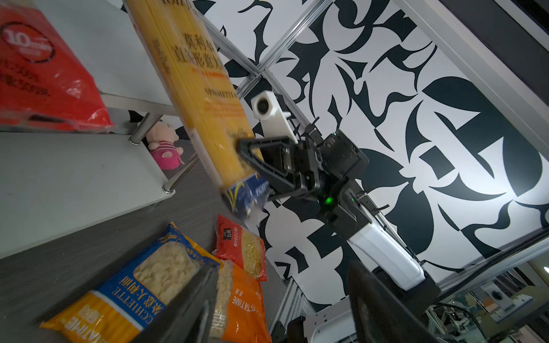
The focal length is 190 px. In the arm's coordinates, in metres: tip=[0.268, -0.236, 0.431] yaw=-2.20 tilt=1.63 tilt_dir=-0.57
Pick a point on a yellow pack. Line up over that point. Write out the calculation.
Yellow pack: pixel (176, 39)
Going straight down, the gripper lands: below the picture
Error right in the picture ≈ -0.145 m
Error up in the picture ≈ 0.127 m
Picture right, in the arm's axes = (cos(yaw), sin(yaw)) = (cos(-2.20), sin(-2.20)) = (-0.589, -0.808)
Picture up, in the arm's axes = (-sin(yaw), cos(yaw)) = (0.808, -0.589)
Move = error right × picture right + error up × picture up = -0.145 × (-0.589, -0.808) + 0.127 × (0.808, -0.589) = (0.188, 0.042) m
Target = tip + move = (0.268, -0.236) + (0.188, 0.042) = (0.456, -0.194) m
Distance to move = √(0.188² + 0.042²) = 0.193 m
Lined up before the move (within 0.02 m)? 0.193 ≥ 0.02, so no
